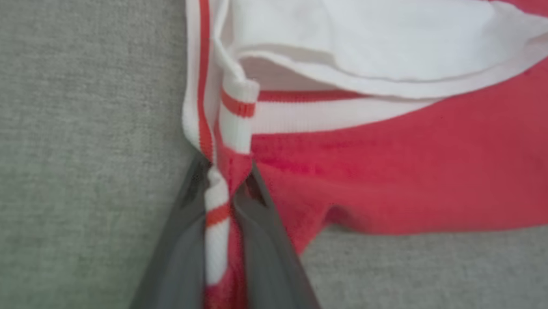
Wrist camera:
Q: Judging from the image, how far is the point at (394, 77) from the point at (474, 289) in centimeters?
A: 7.5
Q: Need to know the nearer one: the point at (394, 77) or the point at (547, 163).
A: point at (394, 77)
Q: Please report the distance between the lens and the point at (80, 217). Measure in centimeters.
A: 7.5
